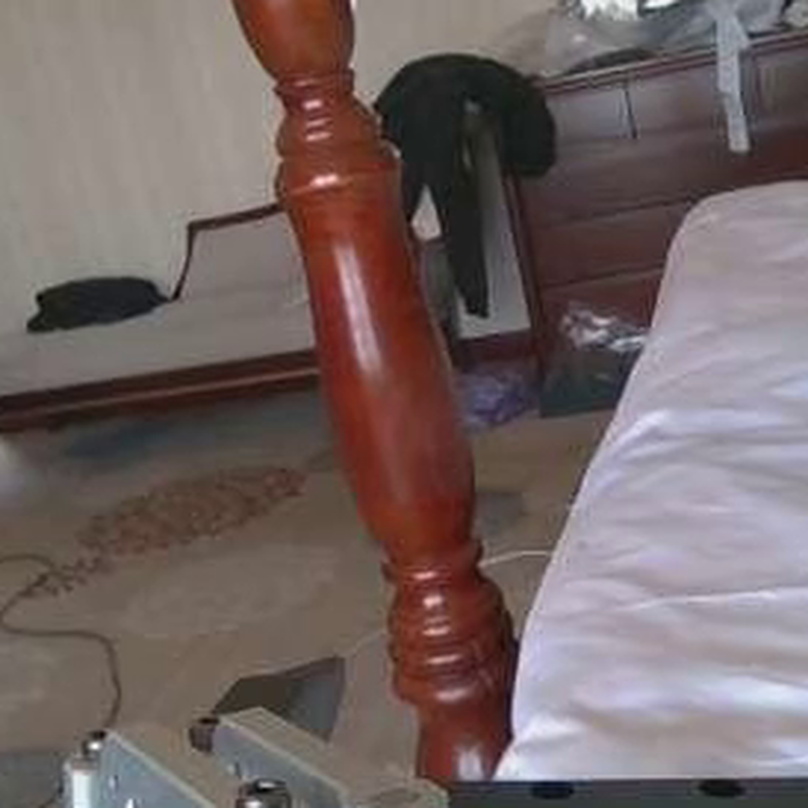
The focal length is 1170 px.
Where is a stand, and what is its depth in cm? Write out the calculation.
Position in the image: (343, 193)
Endpoints: (296, 241), (405, 215)
Apparent span = √((405 − 296)² + (241 − 215)²) = 112 px
True span ≈ 7.7 cm
Depth = focal length × true span / apparent span = 1170 × 7.7 / 112 = 80.4 cm
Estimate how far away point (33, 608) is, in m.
2.492
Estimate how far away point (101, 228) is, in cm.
410.7
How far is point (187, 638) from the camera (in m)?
2.180
